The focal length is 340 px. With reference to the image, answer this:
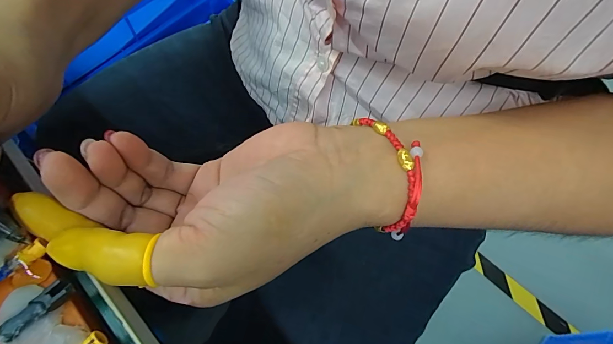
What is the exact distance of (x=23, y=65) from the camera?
0.462 ft

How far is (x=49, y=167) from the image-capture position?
13.0cm

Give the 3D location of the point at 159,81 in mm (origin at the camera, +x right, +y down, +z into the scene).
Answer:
(-190, -116, 430)

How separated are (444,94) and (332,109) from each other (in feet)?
0.291

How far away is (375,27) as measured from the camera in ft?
0.628

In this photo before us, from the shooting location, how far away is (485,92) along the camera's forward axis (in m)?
0.261

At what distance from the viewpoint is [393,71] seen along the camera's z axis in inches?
10.09

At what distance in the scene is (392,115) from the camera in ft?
0.889

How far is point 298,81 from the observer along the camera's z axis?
298 mm

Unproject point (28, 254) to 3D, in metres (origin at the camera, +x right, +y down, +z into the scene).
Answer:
(-0.115, 0.034, 0.135)

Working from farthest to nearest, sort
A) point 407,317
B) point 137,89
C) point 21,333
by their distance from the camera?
point 137,89
point 407,317
point 21,333

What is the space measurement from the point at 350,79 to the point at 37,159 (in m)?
0.211

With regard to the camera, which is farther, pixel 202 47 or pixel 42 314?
pixel 202 47

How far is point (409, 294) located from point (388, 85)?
0.600ft

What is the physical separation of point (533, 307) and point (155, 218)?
3.171ft

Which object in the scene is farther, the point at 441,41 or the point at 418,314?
the point at 418,314

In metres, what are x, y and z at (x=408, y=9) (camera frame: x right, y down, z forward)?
(0.049, -0.079, 0.168)

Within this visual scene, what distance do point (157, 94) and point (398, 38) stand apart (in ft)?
1.110

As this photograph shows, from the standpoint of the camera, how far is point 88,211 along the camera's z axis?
0.149 meters

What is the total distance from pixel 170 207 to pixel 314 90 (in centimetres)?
16.2

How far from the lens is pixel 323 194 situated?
0.138 metres

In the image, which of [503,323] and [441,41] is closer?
[441,41]

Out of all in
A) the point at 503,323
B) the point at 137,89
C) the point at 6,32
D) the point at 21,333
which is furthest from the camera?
the point at 503,323
